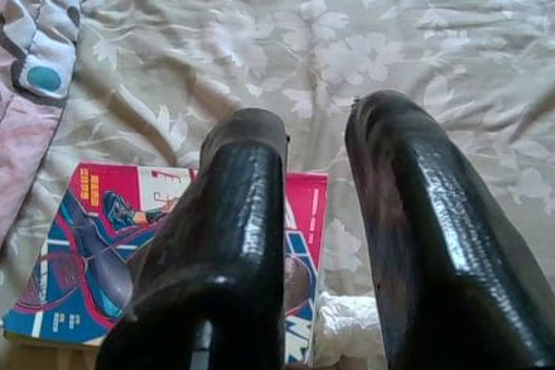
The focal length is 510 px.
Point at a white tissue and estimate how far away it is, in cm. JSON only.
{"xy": [347, 321], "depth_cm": 31.3}
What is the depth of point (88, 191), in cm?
40.4
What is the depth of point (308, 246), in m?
0.366
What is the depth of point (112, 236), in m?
0.381
